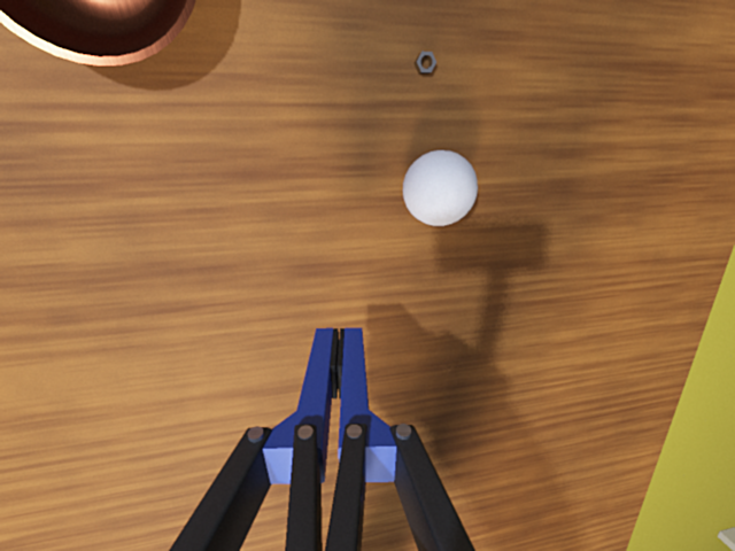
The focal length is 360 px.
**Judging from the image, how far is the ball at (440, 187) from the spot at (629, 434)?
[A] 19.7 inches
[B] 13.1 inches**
B

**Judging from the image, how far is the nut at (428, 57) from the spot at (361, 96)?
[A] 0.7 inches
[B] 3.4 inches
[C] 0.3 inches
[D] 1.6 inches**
D

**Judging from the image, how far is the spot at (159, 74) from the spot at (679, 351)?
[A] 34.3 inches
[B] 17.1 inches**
B

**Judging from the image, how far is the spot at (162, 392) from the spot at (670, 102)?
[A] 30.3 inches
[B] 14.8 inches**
B

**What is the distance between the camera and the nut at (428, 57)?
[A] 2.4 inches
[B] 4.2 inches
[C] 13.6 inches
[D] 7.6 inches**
D

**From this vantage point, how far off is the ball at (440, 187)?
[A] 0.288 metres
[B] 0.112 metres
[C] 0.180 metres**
C

